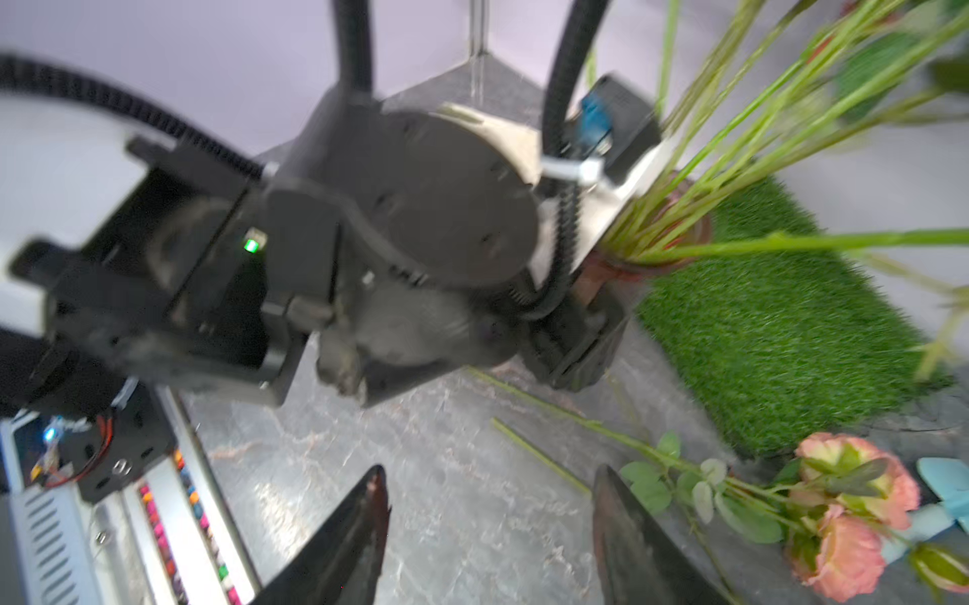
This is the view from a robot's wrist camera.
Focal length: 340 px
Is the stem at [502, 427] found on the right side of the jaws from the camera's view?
Yep.
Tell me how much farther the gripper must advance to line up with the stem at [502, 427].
7.7 in.
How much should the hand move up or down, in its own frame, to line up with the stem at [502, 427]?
7.2 in down.
